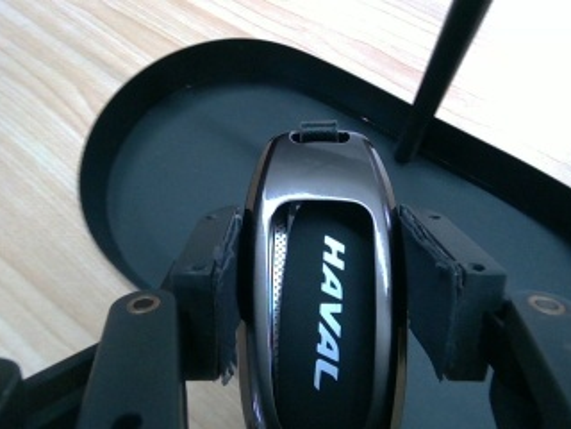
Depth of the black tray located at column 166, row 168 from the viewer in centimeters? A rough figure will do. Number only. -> 23
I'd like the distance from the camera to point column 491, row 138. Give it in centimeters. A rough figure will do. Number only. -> 23
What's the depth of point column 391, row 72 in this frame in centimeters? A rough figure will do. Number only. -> 25
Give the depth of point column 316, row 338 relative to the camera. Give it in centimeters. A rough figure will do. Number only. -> 9
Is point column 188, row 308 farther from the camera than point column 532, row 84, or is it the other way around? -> point column 532, row 84
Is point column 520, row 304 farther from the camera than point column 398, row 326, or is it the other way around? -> point column 398, row 326
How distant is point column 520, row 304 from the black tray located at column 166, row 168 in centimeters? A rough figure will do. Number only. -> 20
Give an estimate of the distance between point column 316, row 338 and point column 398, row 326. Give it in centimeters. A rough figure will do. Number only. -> 2
